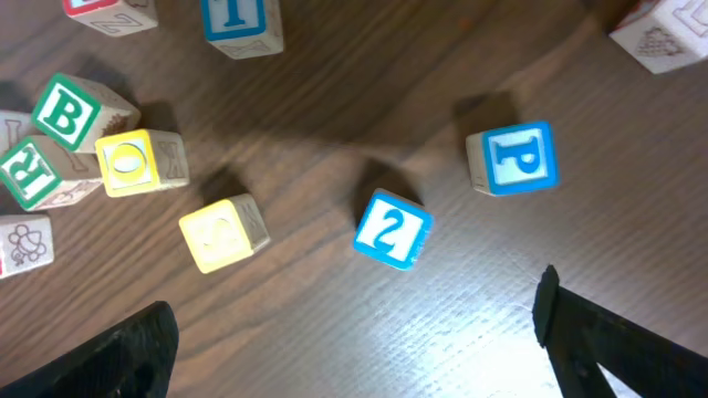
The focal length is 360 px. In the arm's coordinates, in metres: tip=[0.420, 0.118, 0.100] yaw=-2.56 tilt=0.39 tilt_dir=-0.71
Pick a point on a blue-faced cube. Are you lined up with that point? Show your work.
Blue-faced cube: pixel (512, 150)
Going straight down, the gripper lands at: (369, 262)
Gap right in the picture ≈ 0.064 m
Gap up in the picture ≈ 0.052 m
Picture right, in the arm's axes = (cos(yaw), sin(yaw)) = (cos(-2.56), sin(-2.56)) = (-0.836, -0.549)
Picture up, in the arm's axes = (-sin(yaw), cos(yaw)) = (0.549, -0.836)
Move = gap right × picture right + gap up × picture up = 0.064 × (-0.836, -0.549) + 0.052 × (0.549, -0.836) = (-0.025, -0.079) m
New position = tip + move = (0.420, 0.118) + (-0.025, -0.079) = (0.395, 0.039) m
Length of the move = √((-0.025)² + (-0.079)²) = 0.083 m
Lined up (within 0.02 m)? 0.083 ≥ 0.02, so no
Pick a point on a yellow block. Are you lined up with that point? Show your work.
Yellow block: pixel (124, 149)
Going straight down, the gripper lands at: (369, 262)
Gap right in the picture ≈ -0.122 m
Gap up in the picture ≈ 0.054 m
Picture right, in the arm's axes = (cos(yaw), sin(yaw)) = (cos(-2.56), sin(-2.56)) = (-0.836, -0.549)
Picture up, in the arm's axes = (-sin(yaw), cos(yaw)) = (0.549, -0.836)
Move = gap right × picture right + gap up × picture up = -0.122 × (-0.836, -0.549) + 0.054 × (0.549, -0.836) = (0.132, 0.022) m
New position = tip + move = (0.420, 0.118) + (0.132, 0.022) = (0.552, 0.140) m
Length of the move = √(0.132² + 0.022²) = 0.134 m
Lined up (within 0.02 m)? 0.134 ≥ 0.02, so no
